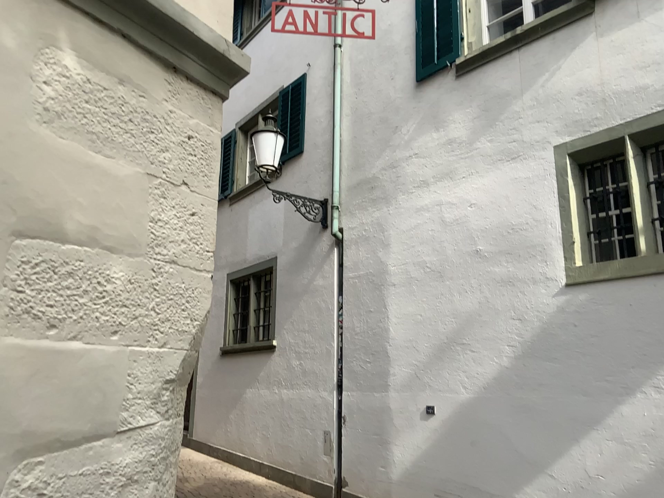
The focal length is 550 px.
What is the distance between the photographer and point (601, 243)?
4.55 meters

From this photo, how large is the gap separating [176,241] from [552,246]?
380 cm

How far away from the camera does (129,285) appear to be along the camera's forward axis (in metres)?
1.77

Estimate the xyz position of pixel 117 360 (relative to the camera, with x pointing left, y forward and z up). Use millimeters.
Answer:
(646, 1698, -342)

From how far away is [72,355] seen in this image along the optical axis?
5.19 feet

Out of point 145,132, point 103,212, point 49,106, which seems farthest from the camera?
point 145,132

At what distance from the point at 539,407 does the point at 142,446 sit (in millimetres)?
3910

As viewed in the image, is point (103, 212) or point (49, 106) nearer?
point (49, 106)

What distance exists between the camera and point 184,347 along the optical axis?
6.28 feet

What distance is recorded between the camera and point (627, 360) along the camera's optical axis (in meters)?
4.23

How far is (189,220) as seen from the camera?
6.65ft

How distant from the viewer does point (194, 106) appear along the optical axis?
2119 mm

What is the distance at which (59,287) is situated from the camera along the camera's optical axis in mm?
1578

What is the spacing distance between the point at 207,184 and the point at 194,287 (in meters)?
0.41

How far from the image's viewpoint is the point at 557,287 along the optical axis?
187 inches

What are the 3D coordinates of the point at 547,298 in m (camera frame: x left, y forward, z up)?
(-1.92, 4.81, -0.43)

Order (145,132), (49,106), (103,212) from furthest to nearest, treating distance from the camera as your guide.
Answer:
(145,132)
(103,212)
(49,106)

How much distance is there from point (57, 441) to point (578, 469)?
4.18m

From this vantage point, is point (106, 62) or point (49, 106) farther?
point (106, 62)

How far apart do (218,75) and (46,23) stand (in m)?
0.70

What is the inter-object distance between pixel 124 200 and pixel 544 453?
4.25 m

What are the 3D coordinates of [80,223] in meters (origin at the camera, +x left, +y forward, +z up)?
(0.74, 1.65, 0.08)
